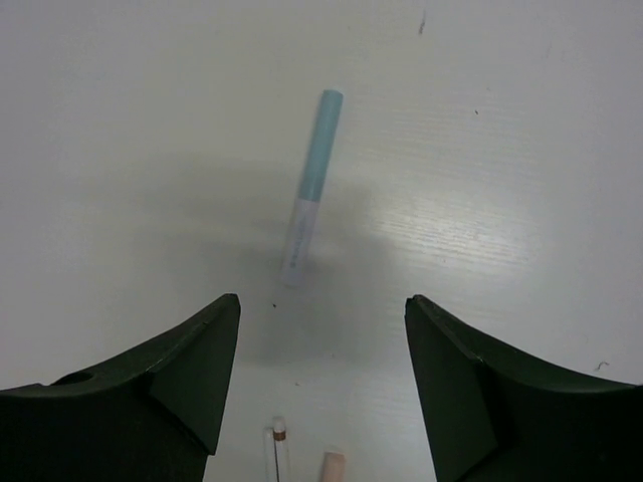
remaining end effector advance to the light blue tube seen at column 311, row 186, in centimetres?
about 11.4 cm

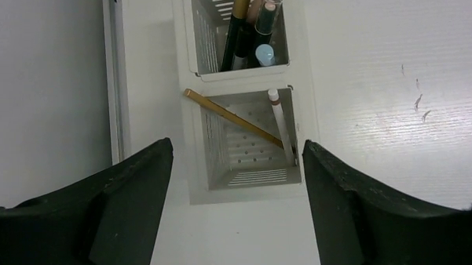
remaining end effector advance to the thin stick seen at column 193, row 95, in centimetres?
about 8.0 cm

